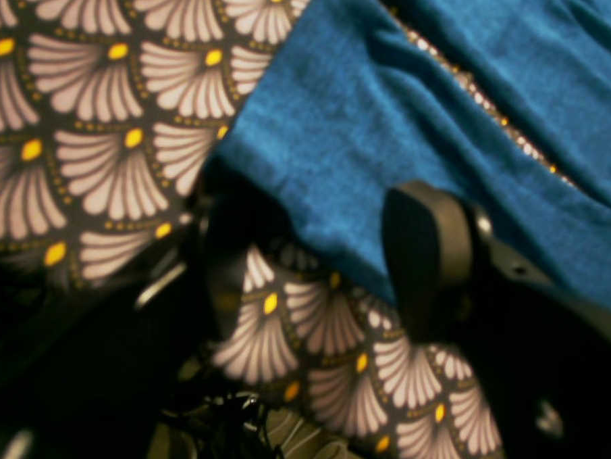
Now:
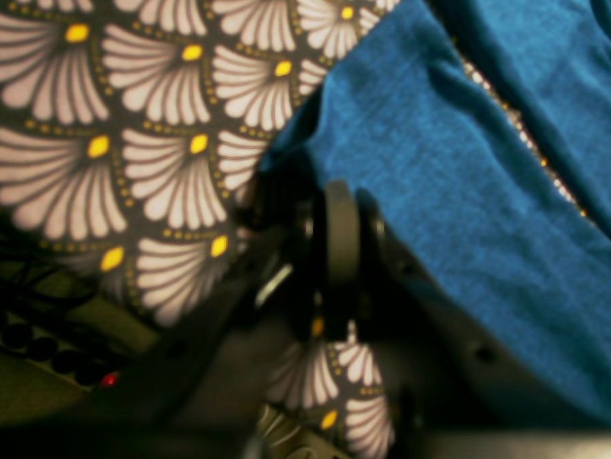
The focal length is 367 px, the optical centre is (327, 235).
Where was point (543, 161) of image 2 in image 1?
[503, 121]
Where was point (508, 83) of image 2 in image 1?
[454, 46]
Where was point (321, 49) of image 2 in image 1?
[250, 34]
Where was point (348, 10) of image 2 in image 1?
out of view
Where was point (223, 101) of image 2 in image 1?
[155, 94]
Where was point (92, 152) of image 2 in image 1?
[26, 156]
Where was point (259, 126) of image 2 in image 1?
[194, 115]
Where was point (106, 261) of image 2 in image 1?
[49, 256]
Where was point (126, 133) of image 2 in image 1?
[58, 135]
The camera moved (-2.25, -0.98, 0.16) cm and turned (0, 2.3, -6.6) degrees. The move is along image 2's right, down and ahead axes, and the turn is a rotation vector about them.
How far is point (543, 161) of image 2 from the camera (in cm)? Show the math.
Match in image 1: (503, 121)
Lens distortion: small
Without the rotation = (503, 121) rotated by (0, -2.3, 6.6) degrees = (497, 143)
Disparity in x = 497 - 543 = -46 px
Pixels from centre = 497 - 327 = 170 px
Depth = (focal length * move right - pixels from centre * move ahead) / disparity = (367 * (-2.25) - 170 * 0.16) / (-46) = (-825.75 - 27.2) / (-46) = -852.95 / (-46) = 18.5 cm
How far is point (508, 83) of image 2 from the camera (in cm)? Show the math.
Match in image 1: (454, 46)
Lens distortion: small
Without the rotation = (454, 46) rotated by (0, -2.3, 6.6) degrees = (458, 63)
Disparity in x = 458 - 508 = -50 px
Pixels from centre = 458 - 327 = 131 px
Depth = (focal length * move right - pixels from centre * move ahead) / disparity = (367 * (-2.25) - 131 * 0.16) / (-50) = (-825.75 - 20.96) / (-50) = -846.71 / (-50) = 16.9 cm
